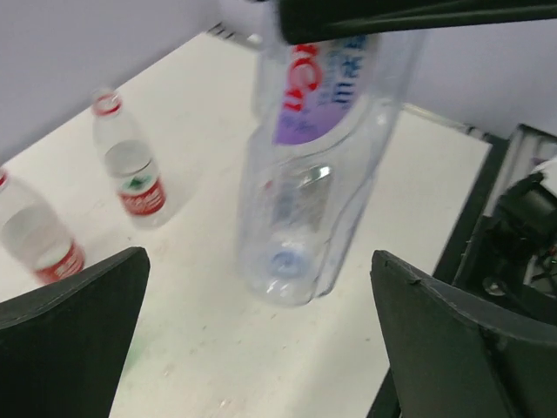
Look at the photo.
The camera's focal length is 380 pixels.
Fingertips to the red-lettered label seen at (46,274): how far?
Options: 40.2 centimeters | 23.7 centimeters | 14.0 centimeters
40.2 centimeters

